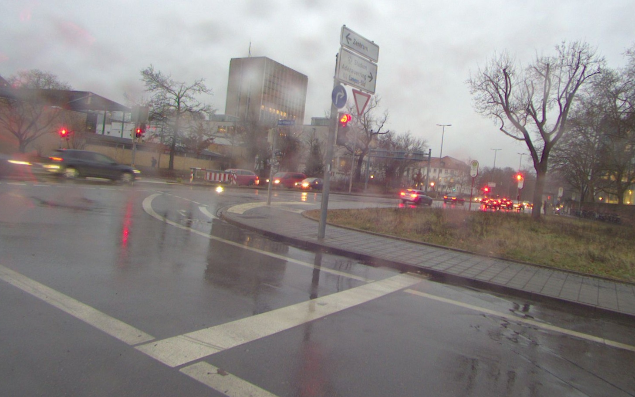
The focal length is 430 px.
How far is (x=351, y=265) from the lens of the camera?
28.3 ft

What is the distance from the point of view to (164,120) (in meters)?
50.4

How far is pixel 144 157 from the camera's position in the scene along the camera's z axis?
206ft

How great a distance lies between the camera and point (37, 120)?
1648 inches

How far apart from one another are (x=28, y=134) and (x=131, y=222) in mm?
40426

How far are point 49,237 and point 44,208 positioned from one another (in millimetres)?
4126

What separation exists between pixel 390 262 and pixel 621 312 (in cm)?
412

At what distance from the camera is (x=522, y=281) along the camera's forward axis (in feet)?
27.0

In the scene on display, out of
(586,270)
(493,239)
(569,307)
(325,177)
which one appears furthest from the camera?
(325,177)

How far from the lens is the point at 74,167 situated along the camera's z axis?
2125 centimetres

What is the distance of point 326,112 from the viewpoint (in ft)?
36.5

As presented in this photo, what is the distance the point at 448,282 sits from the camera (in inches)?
326

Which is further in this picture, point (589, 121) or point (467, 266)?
point (589, 121)

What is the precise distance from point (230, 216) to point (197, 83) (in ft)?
149

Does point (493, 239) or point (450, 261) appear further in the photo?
point (493, 239)

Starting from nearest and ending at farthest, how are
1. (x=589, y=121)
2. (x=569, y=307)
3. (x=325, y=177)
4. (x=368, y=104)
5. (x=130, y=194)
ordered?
(x=569, y=307)
(x=368, y=104)
(x=130, y=194)
(x=589, y=121)
(x=325, y=177)

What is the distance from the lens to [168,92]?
54451 mm

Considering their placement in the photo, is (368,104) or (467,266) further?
(368,104)

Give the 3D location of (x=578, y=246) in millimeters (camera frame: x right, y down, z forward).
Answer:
(8129, 1442, 12989)

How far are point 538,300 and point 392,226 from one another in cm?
677

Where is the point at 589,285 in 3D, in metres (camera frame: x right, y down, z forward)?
(5.55, 1.70, 8.51)

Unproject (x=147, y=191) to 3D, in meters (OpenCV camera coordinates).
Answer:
(-7.07, -0.31, 18.35)

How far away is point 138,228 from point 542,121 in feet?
76.8
